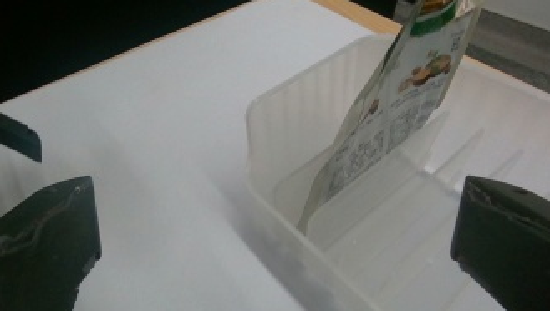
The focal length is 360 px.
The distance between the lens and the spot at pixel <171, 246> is 25.7 cm.
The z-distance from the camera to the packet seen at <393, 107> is 20.1 cm.
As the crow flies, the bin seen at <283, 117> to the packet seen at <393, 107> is 7.0 cm.
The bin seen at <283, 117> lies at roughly 24.1 cm from the camera.
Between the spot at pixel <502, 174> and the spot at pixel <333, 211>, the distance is 11.7 cm.
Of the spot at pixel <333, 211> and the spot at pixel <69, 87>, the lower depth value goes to the spot at pixel <333, 211>.
